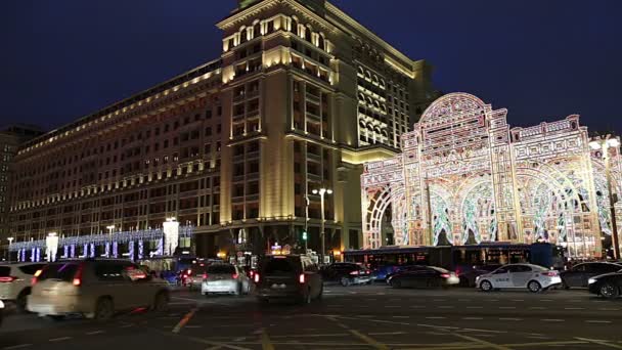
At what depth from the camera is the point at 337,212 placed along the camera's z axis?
7938 cm

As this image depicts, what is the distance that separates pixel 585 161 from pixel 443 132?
13517mm

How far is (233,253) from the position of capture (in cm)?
7275

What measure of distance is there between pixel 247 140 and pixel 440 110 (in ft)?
115

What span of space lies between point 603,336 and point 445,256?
30.1 meters

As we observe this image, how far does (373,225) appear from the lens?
57.4 m

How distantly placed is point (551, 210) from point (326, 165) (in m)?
40.0

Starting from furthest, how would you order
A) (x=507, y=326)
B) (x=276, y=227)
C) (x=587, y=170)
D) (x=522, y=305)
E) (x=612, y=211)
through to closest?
1. (x=276, y=227)
2. (x=587, y=170)
3. (x=612, y=211)
4. (x=522, y=305)
5. (x=507, y=326)

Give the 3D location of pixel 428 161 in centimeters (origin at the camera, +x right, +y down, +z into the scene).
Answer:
(1199, -141, 5047)

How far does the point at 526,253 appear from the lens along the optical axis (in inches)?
1478

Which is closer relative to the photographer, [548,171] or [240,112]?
[548,171]

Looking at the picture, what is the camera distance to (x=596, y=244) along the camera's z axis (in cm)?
3806

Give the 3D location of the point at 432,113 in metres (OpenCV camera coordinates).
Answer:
(12.28, -6.27, 49.97)

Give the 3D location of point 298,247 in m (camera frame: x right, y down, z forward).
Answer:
(-1.64, 9.26, 63.34)

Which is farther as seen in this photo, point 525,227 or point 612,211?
point 525,227

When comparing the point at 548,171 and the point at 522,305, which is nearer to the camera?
the point at 522,305

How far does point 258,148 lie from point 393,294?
52642 mm

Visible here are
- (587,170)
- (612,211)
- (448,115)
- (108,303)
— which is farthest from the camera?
(448,115)

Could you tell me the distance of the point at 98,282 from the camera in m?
14.9

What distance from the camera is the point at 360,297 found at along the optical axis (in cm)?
2309

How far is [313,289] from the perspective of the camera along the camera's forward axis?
20.9m

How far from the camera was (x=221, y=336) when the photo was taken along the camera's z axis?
38.2ft

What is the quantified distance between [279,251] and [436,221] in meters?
20.0
